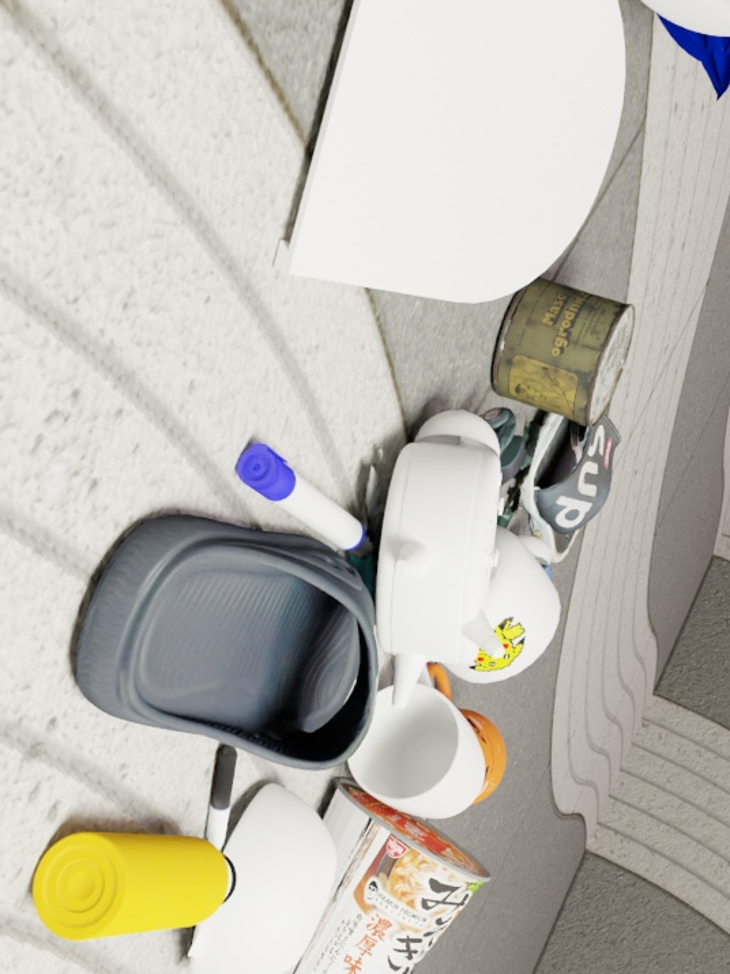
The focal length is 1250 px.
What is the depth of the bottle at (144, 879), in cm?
58.0
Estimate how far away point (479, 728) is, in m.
0.932
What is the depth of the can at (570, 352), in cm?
87.6
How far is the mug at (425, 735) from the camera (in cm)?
87.5
